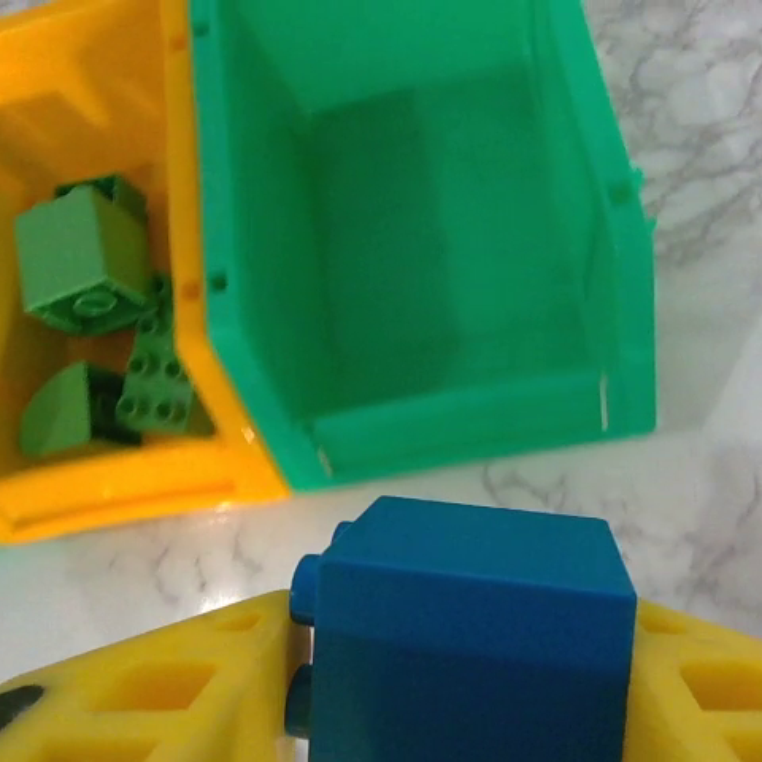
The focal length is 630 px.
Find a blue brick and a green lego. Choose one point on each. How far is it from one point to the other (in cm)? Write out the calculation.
Blue brick: at (473, 627), depth ≈ 7.1 cm
Green lego: at (83, 246), depth ≈ 21.6 cm
Gap in the image plane ≈ 15.0 cm
Depth gap = 21.6 - 7.1 = 14.5 cm
Total distance = sqrt(gap in the image plane^2 + depth gap^2) = sqrt(15.0^2 + 14.5^2) = 20.9 cm
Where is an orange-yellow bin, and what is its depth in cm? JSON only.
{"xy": [69, 91], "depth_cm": 24.6}
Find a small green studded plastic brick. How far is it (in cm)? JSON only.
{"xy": [161, 404], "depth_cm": 23.4}
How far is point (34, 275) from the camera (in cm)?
21.6
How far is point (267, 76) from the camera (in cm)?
23.6
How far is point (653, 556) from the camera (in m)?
0.212
